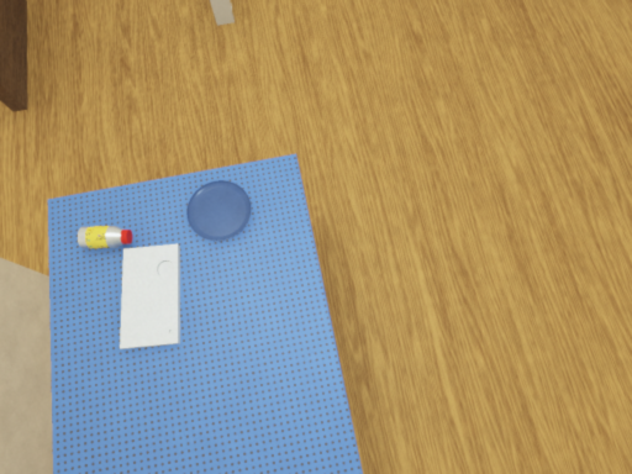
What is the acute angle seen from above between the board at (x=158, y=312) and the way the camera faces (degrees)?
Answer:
4
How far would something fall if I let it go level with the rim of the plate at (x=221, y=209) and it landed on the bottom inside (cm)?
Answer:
0.9
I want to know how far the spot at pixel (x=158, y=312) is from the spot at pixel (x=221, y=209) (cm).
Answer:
24.8
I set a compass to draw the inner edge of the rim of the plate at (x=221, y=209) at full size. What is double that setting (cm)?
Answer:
13.5
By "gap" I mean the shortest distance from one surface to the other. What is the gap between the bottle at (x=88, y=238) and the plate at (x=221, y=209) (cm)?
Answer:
11.6
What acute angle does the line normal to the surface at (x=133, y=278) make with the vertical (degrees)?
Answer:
0
